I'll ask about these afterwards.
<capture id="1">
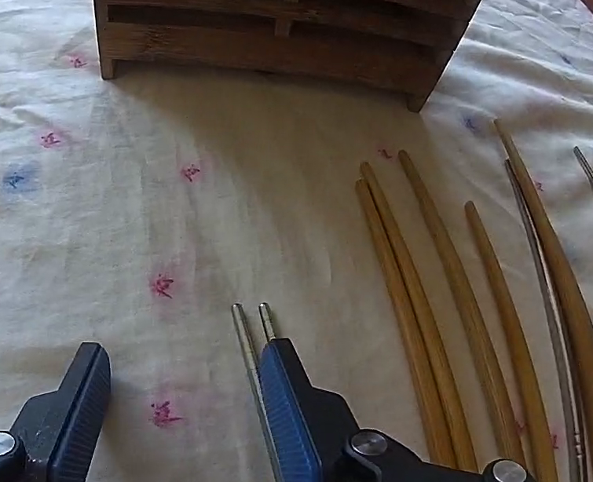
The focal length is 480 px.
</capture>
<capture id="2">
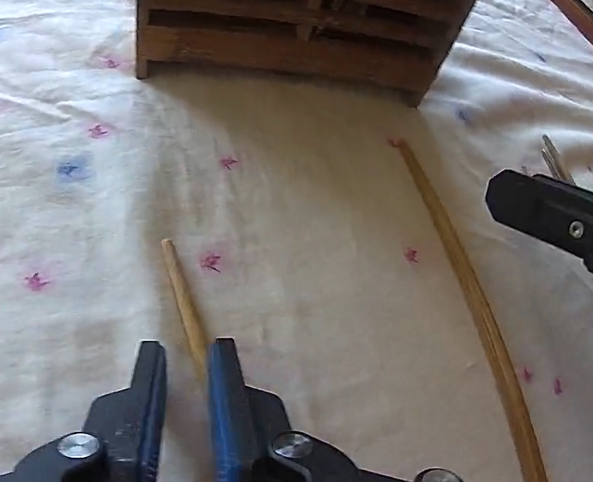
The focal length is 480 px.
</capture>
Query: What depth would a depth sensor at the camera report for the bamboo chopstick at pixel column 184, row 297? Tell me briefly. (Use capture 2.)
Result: About 5.7 inches from the camera.
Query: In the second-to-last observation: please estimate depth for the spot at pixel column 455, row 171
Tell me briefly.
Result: The camera is 7.7 inches from the spot at pixel column 455, row 171.
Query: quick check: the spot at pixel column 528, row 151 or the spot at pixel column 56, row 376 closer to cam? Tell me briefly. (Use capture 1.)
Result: Going with the spot at pixel column 56, row 376.
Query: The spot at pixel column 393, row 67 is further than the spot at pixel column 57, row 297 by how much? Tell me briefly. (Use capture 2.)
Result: That's about 3.3 inches.
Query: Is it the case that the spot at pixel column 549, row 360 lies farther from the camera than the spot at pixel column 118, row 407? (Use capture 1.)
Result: yes
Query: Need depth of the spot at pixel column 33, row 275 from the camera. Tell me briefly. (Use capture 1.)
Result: I'd say 4.9 inches.
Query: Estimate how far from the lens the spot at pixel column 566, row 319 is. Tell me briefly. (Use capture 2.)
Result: Maybe 7.6 inches.
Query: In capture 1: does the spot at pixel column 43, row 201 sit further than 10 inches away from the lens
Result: no
